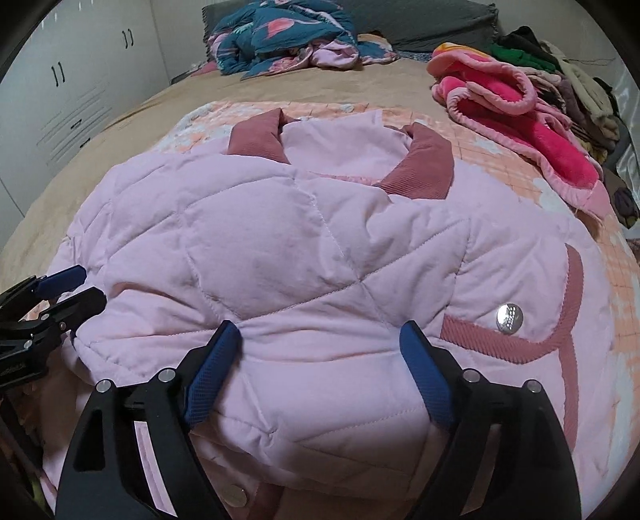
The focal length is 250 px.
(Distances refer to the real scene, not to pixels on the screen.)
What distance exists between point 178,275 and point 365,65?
3.446ft

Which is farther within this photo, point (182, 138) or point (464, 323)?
point (182, 138)

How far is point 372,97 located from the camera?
1.424 ft

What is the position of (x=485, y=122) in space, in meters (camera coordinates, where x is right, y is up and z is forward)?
(0.328, 0.277, 0.340)

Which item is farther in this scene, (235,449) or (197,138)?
(197,138)

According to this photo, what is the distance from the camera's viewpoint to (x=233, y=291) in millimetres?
104

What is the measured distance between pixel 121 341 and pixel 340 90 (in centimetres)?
60.3

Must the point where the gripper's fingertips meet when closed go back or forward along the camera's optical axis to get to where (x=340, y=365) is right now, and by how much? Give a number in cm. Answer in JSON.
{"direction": "back", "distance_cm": 3.8}

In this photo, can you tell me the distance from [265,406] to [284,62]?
3.241ft

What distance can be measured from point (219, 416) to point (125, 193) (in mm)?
171

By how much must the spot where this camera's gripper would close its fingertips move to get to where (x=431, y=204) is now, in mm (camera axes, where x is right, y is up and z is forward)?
(65, 71, 1)

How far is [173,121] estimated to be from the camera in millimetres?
481

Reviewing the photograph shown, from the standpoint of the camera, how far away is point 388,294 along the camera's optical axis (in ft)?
0.344

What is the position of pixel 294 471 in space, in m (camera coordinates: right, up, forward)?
(-0.009, -0.080, 0.069)

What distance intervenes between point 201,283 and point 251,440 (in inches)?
2.87

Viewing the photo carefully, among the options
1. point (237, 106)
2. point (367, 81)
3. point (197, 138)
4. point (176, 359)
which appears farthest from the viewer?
point (367, 81)

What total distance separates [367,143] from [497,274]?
0.189 m

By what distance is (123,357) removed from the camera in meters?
0.081

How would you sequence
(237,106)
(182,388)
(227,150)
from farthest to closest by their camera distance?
1. (237,106)
2. (227,150)
3. (182,388)

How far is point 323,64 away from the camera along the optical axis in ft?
2.147

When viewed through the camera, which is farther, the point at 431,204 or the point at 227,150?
the point at 227,150

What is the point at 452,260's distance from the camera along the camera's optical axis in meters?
0.109

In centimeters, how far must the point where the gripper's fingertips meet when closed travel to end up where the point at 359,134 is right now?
20.8

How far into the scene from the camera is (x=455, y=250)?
0.111 m

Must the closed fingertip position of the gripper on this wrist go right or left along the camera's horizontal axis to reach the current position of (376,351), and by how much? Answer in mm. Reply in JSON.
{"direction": "right", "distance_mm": 23}

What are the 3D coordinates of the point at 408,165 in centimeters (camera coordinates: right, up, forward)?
(7.9, 8.5, 19.3)

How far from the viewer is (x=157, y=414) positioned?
4.8 cm
